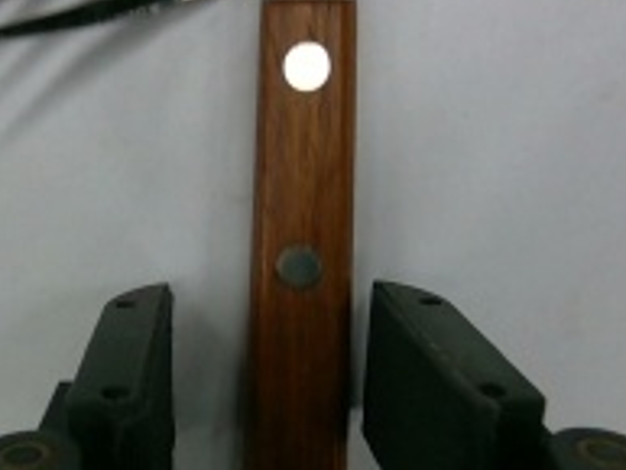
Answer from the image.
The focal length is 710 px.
- The point at (186,183) — depth?
- It's 10.5 cm away.
- Is the point at (325,332) farther from the camera than the point at (527,50)? (Y/N)
- N
- I want to know how far the point at (176,397) is from the camera.
- 10.7 cm, roughly.
